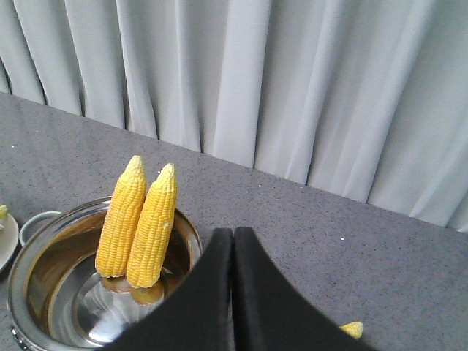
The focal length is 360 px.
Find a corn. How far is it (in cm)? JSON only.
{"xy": [122, 216], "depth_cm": 49.7}
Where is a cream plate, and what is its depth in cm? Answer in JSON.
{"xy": [9, 235], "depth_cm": 62.2}
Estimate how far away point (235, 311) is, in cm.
9.7
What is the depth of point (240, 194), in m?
0.763
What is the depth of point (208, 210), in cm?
72.0
